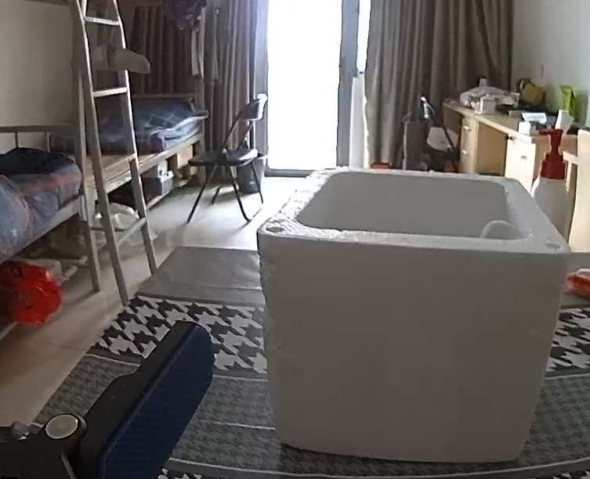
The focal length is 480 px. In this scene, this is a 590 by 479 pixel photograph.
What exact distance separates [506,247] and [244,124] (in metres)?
3.560

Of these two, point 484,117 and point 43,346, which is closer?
point 43,346

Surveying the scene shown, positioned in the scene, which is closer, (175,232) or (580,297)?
(580,297)

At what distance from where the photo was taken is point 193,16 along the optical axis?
9.345 ft

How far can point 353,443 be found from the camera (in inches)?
11.95

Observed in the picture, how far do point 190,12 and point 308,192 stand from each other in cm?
292.1

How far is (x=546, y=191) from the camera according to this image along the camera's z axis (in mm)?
445

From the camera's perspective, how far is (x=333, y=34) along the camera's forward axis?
3.774 m

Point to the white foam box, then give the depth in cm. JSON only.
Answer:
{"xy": [412, 327], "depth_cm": 26.1}

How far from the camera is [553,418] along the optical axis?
0.319 meters

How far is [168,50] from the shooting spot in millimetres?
3755

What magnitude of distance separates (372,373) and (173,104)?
147.95 inches

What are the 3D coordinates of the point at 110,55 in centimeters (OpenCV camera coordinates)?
(-87.0, -78.2, 196.1)

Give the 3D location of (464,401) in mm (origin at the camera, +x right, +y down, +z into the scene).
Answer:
(98, 102, 272)

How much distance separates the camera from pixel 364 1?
3.643 metres

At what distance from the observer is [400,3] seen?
346.5 centimetres

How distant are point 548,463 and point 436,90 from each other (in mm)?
3779

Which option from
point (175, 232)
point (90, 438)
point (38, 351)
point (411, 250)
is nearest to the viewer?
point (90, 438)
